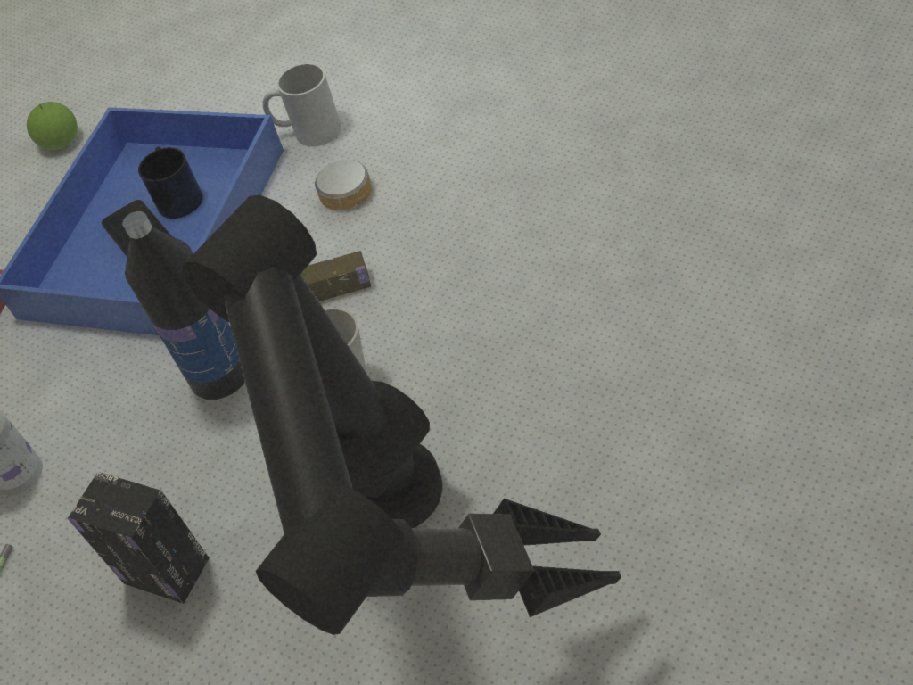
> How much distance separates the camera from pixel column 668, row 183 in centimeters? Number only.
170
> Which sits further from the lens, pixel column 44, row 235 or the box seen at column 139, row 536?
pixel column 44, row 235
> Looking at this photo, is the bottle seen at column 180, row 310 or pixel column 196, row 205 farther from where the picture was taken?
pixel column 196, row 205
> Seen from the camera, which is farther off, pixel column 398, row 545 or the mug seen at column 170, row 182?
mug seen at column 170, row 182
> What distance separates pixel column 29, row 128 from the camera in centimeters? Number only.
195
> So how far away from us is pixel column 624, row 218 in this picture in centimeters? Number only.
167
